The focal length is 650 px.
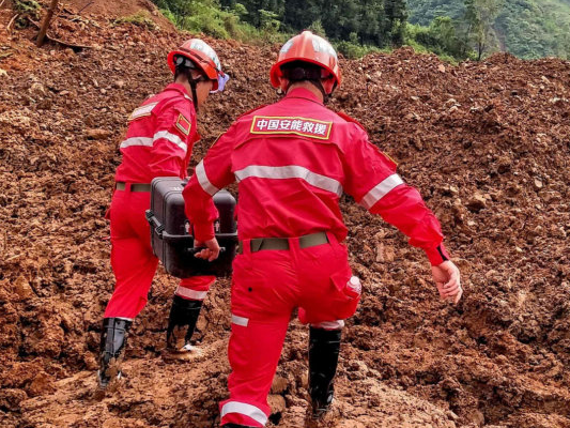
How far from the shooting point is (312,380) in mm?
3442

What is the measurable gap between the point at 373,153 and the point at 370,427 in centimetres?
158

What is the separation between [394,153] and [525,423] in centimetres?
425

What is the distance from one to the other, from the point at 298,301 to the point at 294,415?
101cm

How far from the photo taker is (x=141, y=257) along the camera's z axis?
13.4ft

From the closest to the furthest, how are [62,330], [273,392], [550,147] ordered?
[273,392], [62,330], [550,147]

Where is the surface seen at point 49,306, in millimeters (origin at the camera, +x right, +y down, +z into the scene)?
(-1802, 708, 4940)

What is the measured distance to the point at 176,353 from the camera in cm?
444

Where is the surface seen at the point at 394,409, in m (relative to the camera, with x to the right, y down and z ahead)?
(0.64, 1.15, 3.86)

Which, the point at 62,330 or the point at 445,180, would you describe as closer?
the point at 62,330

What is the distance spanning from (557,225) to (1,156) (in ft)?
19.5

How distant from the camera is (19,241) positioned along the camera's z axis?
5.86 meters

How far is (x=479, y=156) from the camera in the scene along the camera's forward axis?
7.16 meters

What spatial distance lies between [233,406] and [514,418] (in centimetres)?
192

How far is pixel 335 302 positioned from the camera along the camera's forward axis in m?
2.93

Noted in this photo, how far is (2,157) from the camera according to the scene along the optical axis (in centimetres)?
728

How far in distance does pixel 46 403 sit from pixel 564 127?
673 centimetres

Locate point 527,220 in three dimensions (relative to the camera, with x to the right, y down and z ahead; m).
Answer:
(2.33, 0.07, 6.33)

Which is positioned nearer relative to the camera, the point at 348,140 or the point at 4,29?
the point at 348,140

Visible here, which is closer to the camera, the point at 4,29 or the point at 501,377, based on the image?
the point at 501,377

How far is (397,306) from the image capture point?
5139 mm

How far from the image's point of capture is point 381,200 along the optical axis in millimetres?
2878

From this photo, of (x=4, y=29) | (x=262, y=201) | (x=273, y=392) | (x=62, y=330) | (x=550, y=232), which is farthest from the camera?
(x=4, y=29)
